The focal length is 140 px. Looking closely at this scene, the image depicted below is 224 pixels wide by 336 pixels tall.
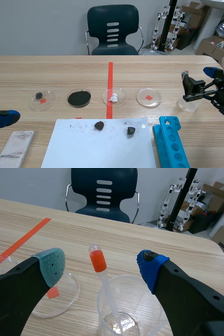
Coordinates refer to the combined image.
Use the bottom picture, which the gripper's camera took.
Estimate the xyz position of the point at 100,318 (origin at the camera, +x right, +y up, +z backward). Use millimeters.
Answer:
(-13, -66, -133)

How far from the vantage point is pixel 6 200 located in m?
0.480

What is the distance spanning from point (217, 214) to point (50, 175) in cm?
187.5

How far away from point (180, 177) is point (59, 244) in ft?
4.662

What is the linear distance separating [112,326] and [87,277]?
106mm

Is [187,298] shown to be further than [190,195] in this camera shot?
No

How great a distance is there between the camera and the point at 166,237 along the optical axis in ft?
1.347

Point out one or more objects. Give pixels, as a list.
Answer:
- clear plastic dropper (98,261)
- clear beaker (128,308)

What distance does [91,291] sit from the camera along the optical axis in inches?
10.14

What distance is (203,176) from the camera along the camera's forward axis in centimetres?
160.0

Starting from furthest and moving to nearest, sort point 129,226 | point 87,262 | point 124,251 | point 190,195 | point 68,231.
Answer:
point 190,195, point 129,226, point 68,231, point 124,251, point 87,262

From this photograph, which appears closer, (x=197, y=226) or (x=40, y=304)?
(x=40, y=304)

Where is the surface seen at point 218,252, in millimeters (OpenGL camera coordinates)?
(295, -3, -382)

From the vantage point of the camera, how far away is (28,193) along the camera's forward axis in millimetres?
934

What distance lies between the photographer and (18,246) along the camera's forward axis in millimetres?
325

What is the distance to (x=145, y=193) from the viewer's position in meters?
1.418

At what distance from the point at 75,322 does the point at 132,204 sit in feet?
4.407

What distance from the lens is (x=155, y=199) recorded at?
4.973 feet
